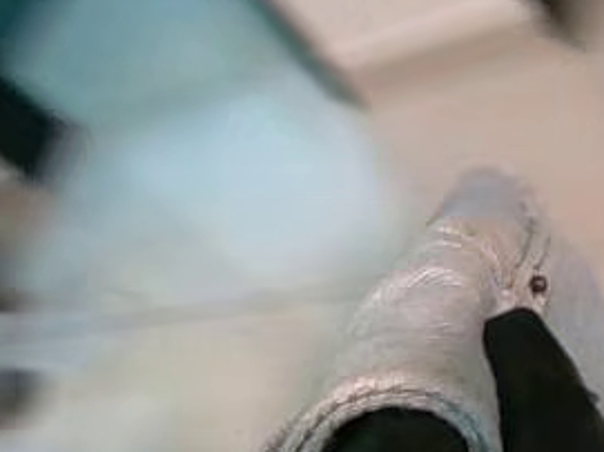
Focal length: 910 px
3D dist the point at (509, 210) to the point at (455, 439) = 0.074 m
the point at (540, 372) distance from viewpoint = 0.081 m
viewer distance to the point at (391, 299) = 0.099 m
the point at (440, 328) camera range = 0.088 m
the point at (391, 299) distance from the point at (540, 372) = 0.022 m
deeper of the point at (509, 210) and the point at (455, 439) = the point at (509, 210)
